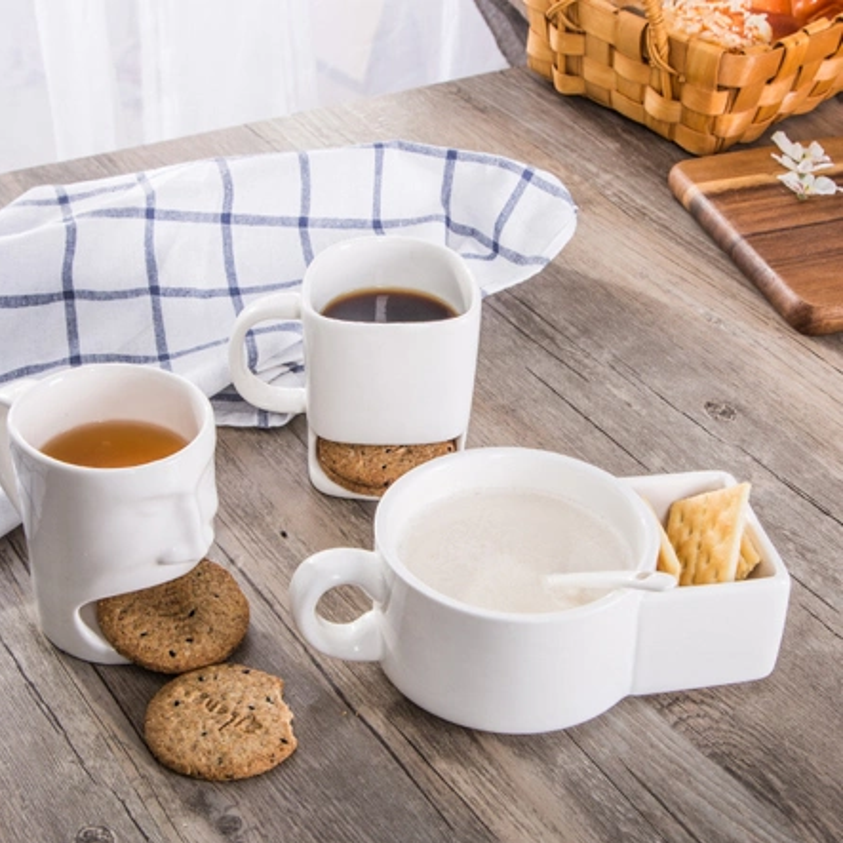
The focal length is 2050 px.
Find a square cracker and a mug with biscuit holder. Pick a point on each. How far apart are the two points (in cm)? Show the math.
Square cracker: at (708, 533), depth: about 80.5 cm
Mug with biscuit holder: at (547, 642), depth: about 75.8 cm
Gap in the image plane: about 7.8 cm
Depth gap = 80.5 - 75.8 = 4.7 cm
Distance = sqrt(gap in the image plane^2 + depth gap^2) = sqrt(7.8^2 + 4.7^2) = 9.1 cm
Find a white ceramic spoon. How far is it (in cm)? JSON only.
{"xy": [613, 579], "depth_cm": 76.5}
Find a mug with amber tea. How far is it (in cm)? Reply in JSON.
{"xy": [101, 486], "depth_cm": 77.4}
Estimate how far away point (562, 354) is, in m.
1.03
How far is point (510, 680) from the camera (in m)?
0.77
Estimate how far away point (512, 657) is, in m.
0.76
